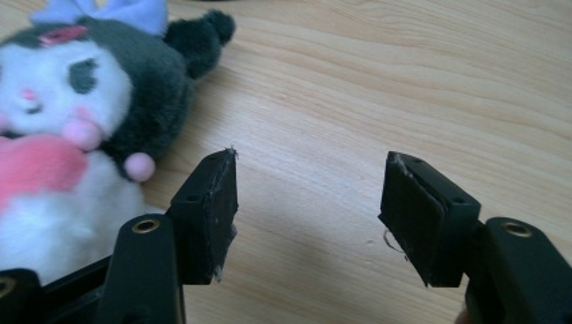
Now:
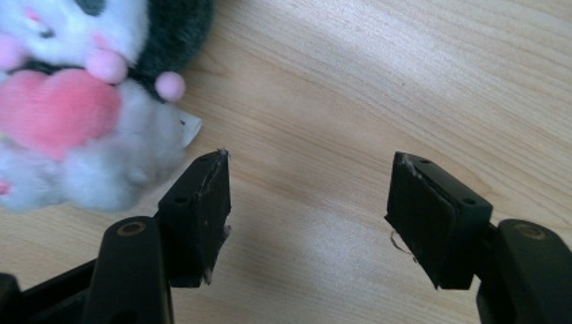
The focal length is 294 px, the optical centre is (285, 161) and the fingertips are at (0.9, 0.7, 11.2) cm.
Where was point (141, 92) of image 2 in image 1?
[110, 162]
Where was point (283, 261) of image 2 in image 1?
out of view
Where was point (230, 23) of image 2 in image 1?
[202, 132]
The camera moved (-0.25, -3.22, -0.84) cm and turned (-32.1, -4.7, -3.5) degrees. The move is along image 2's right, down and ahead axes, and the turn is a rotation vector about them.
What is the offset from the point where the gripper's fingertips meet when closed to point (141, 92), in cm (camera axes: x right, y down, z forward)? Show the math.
Match in image 1: (110, 162)
Lens distortion: small
Without the rotation = (110, 162) rotated by (32.1, 4.7, 3.5) degrees = (119, -30)
Disparity in y = -30 − 92 = -122 px
Pixels from centre = -30 − 161 = -191 px
Depth = (focal length × move down − pixels from centre × move ahead) / disparity = (294 × (-3.22) − (-191) × (-0.84)) / (-122) = (-946.68 − 160.44) / (-122) = -1107.12 / (-122) = 9.1 cm
Right of the camera = (x − centre x) × depth / focal length = (141 − 285) × 9.1 / 294 = -4.5 cm
Down from the camera = (y − centre y) × depth / focal length = (92 − 161) × 9.1 / 294 = -2.1 cm
From the fingertips = (right, down, depth) − fingertips = (-4.5, -2.1, 9.1) − (0.9, 0.7, 11.2) = (-5.4, -2.8, -2.1) cm
Between the fingers? no
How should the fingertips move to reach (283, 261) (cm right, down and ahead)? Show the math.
Match in image 1: out of view, so can't triangulate
Estimated depth ≈ 14.4 cm
Right of the camera = (x − centre x) × depth / focal length = (283 − 285) × 14.4 / 294 = -0.1 cm
Down from the camera = (y − centre y) × depth / focal length = (261 − 161) × 14.4 / 294 = 4.9 cm
From the fingertips = (right, down, depth) − fingertips = (-0.1, 4.9, 14.4) − (0.9, 0.7, 11.2) = (-1.0, 4.2, 3.2) cm
Between the fingers? no
